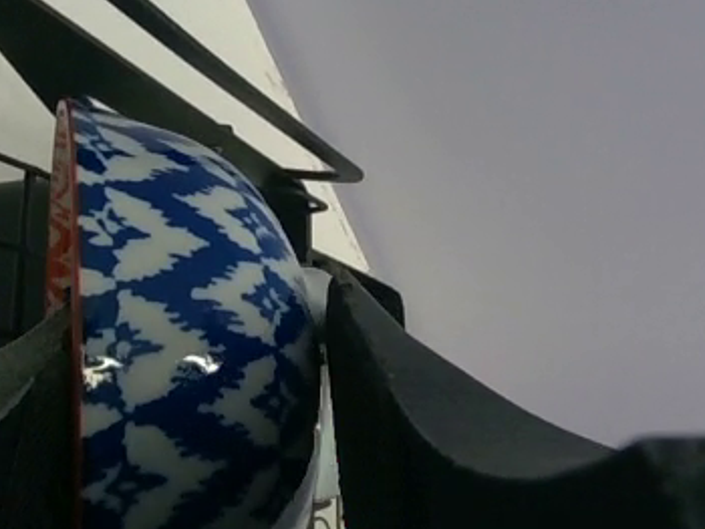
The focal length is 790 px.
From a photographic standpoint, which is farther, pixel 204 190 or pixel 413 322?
pixel 413 322

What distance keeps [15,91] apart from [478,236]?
537mm

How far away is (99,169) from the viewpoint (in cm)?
11.6

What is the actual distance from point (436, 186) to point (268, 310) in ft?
2.013

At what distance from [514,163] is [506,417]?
2.056 ft

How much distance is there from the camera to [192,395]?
0.104 m

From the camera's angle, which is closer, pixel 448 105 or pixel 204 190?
pixel 204 190

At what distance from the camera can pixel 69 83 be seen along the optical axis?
0.563 feet

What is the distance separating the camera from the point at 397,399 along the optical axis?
88 mm

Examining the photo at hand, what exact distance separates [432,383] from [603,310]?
80.7cm

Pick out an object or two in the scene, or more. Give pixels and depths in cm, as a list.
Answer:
- blue bowl (188, 391): 10.4 cm

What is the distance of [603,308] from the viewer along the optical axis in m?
0.857

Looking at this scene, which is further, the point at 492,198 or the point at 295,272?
the point at 492,198

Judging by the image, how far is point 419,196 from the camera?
0.731 metres

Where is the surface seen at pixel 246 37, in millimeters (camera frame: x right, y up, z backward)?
(-75, 161, -542)

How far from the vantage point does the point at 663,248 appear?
76.7 centimetres

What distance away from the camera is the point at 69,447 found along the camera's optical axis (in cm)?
10.0

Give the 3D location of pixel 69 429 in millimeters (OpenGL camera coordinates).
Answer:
(-37, -21, -100)
